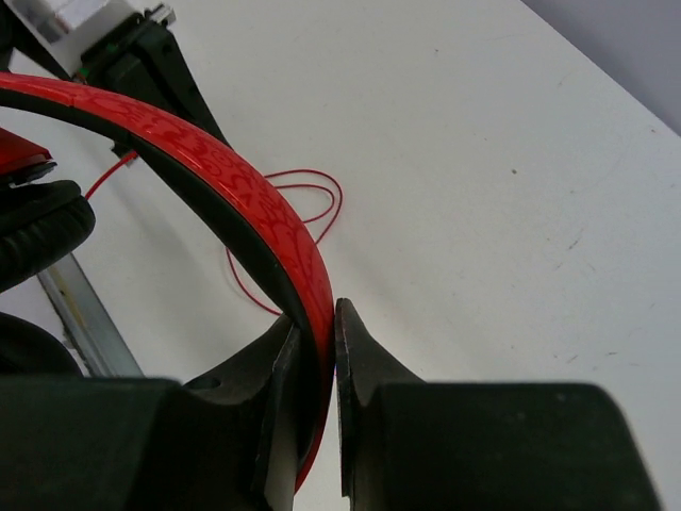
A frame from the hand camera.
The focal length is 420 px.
What distance is the surface at [259, 48] from the camera at? Tell me briefly.
Looks like 570 mm.

is the camera less than 720 mm away from the surface at [543, 362]
yep

What distance is the surface at [319, 419] from the camera at? Tell me briefly.
Roughly 119 mm from the viewpoint.

